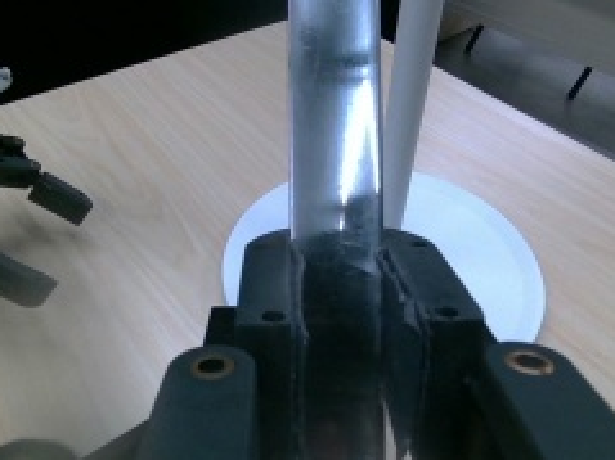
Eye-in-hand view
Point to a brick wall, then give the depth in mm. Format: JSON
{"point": null, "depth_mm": null}
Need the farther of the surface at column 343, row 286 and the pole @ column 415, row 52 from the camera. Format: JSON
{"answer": "pole @ column 415, row 52"}
